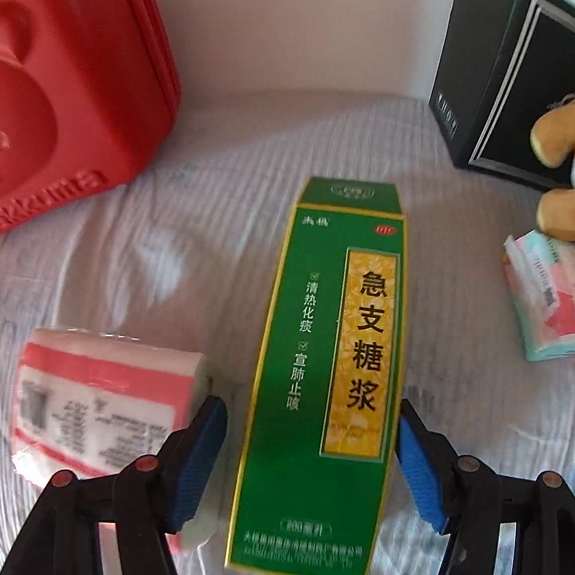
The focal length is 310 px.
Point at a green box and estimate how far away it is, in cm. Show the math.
Location: (326, 387)
Opposite edges: (257, 366), (400, 390)
Size in the image = √((400 − 257)² + (390 − 366)²) = 145 px
True size ≈ 5.4 cm
Depth = focal length × true size / size in the image = 310 × 5.4 / 145 = 11.5 cm
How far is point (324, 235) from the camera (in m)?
0.138
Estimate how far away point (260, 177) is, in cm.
22.0
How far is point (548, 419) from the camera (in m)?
0.151
